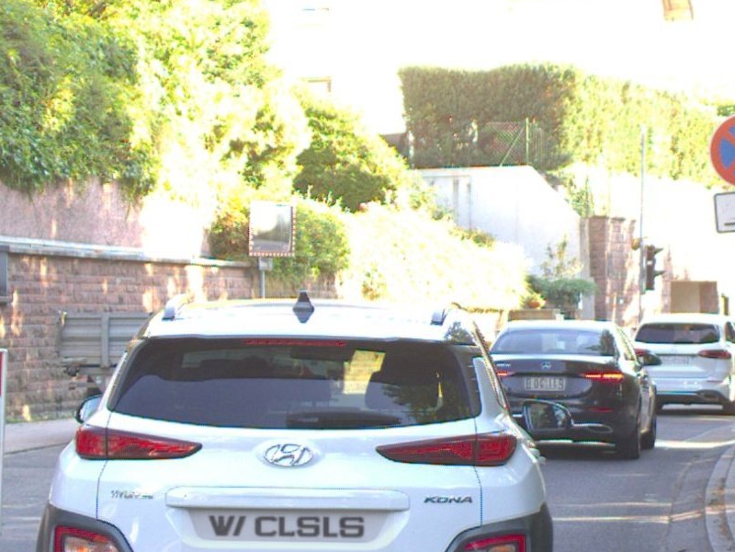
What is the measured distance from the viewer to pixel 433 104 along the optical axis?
3105 inches

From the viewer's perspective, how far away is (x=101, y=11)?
5312 centimetres

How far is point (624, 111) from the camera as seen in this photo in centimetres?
7861

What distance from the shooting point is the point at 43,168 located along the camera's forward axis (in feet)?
145

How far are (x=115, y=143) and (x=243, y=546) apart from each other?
124 feet

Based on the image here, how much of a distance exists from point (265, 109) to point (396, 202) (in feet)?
19.7

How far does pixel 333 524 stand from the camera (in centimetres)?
1007

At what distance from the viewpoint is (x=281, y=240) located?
54.1 meters

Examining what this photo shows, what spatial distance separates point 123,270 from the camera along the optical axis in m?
46.4

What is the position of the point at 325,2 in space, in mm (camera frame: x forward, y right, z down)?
(80069, -1066, -6882)

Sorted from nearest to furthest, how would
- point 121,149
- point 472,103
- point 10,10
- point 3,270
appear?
point 3,270 → point 10,10 → point 121,149 → point 472,103

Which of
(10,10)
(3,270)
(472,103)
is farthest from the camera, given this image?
(472,103)

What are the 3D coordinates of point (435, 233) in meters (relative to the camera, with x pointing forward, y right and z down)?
(65.39, 1.43, -0.89)

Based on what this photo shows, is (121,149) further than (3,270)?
Yes

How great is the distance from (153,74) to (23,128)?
792 centimetres

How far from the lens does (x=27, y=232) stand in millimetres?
44050

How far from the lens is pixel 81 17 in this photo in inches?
1884

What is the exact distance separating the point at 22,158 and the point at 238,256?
37.5 feet

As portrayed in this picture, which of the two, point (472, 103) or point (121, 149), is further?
point (472, 103)

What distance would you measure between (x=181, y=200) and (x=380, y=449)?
136ft

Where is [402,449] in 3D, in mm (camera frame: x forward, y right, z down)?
(10180, 114, 556)

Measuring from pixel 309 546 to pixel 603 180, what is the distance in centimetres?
6775
